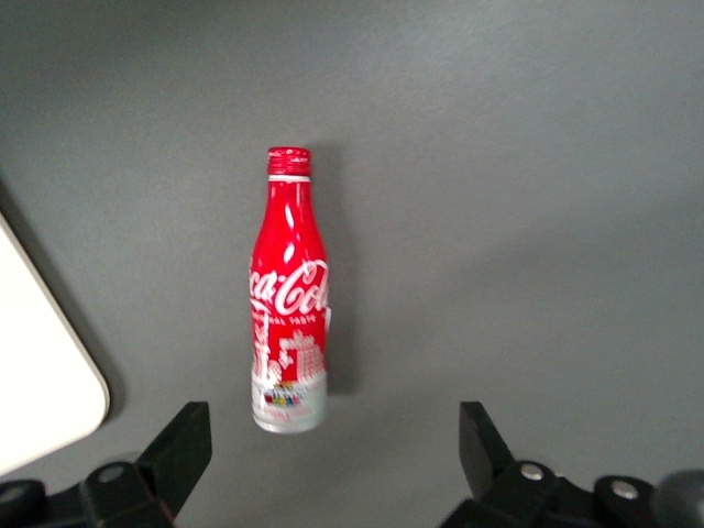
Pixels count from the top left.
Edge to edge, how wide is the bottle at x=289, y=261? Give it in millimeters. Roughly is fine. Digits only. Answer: 49
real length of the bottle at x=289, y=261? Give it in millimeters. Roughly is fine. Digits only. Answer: 183
